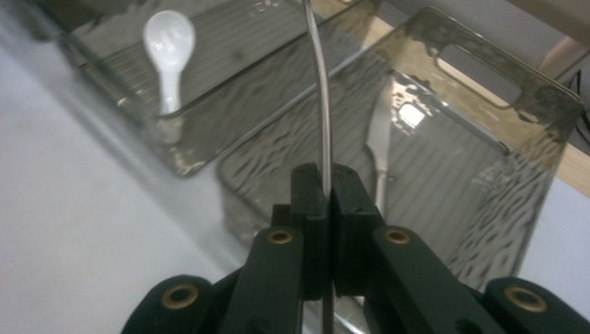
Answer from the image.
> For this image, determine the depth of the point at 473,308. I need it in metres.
The point at 473,308 sits about 0.050m away.
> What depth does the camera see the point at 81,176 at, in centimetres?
That's 21.9cm.
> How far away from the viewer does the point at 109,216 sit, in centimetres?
20.8cm from the camera.
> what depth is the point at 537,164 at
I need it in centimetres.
22.7cm from the camera.
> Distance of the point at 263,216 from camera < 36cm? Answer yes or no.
yes
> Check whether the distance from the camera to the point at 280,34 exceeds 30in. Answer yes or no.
no
